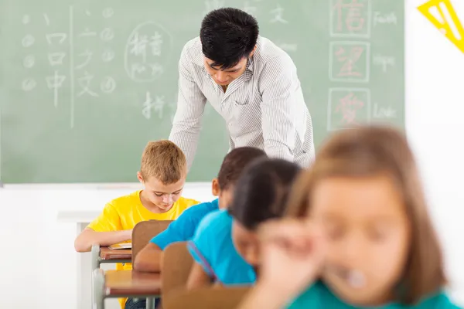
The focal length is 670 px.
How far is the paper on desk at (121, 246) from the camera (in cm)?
311.6
